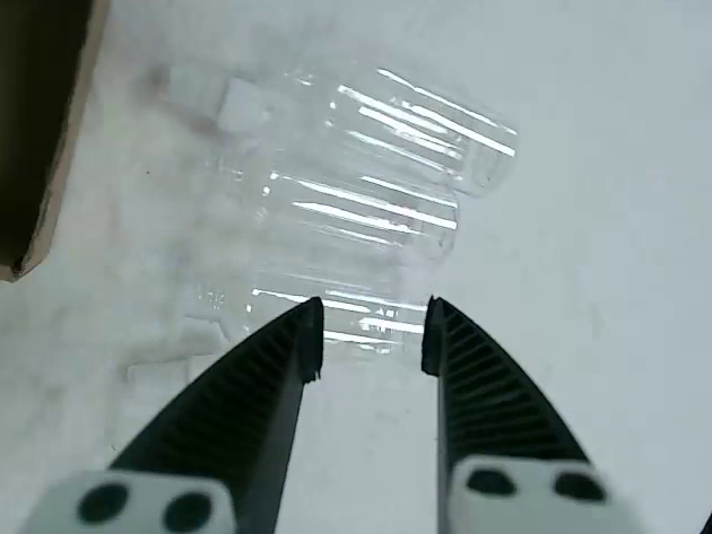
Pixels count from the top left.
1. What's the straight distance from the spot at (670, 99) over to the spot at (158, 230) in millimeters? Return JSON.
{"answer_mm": 321}
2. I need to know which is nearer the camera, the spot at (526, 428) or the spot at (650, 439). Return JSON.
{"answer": "spot at (526, 428)"}
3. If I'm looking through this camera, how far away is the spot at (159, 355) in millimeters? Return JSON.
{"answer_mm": 234}
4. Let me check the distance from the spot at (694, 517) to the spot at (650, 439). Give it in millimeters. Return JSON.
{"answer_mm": 91}
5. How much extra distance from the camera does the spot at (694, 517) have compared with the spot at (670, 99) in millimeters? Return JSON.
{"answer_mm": 54}
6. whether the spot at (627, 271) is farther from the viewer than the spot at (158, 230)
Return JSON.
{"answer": true}
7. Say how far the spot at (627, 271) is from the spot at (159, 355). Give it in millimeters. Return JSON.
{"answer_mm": 284}
